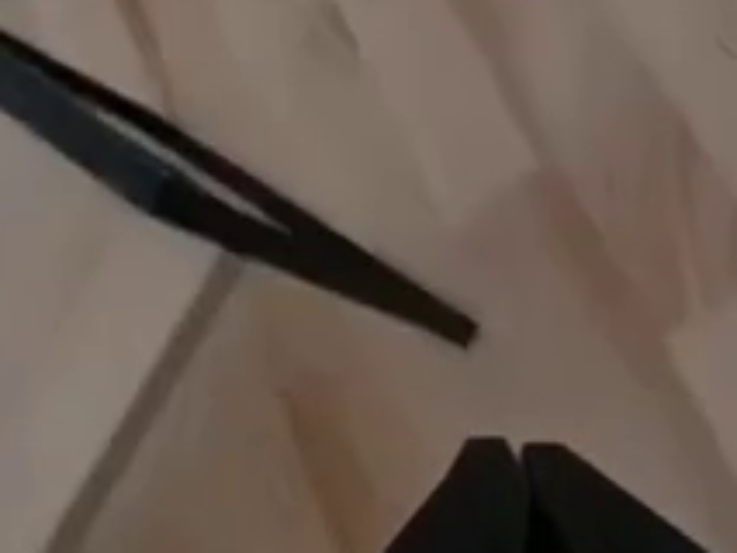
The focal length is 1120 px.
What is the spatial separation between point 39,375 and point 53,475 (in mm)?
28

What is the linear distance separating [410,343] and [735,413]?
12.4 cm

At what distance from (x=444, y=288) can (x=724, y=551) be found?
13.9 cm

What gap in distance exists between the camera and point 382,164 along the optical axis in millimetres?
449

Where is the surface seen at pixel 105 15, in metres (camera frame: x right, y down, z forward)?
(-0.124, -0.124, 0.546)

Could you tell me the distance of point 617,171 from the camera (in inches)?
15.71

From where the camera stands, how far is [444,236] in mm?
427

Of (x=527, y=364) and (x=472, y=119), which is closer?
(x=527, y=364)

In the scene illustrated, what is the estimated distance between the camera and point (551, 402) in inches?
15.33

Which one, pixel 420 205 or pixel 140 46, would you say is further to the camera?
pixel 140 46

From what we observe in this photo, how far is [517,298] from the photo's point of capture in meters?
0.406

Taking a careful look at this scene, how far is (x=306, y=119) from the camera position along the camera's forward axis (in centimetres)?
47.3

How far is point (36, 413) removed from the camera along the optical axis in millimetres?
303

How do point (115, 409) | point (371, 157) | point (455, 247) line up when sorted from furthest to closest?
point (371, 157), point (455, 247), point (115, 409)

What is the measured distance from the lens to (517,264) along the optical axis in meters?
0.409

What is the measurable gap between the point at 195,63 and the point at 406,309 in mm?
201

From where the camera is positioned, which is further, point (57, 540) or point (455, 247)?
point (455, 247)

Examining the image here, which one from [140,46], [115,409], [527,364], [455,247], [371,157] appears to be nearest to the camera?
[115,409]

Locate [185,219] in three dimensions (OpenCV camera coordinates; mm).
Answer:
(-42, -13, 265)

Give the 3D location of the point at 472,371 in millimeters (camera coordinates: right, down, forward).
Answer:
(38, 35, 407)

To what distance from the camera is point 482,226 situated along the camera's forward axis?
0.420 metres

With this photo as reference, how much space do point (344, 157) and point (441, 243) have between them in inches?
2.39

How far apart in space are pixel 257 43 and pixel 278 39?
1.1 centimetres
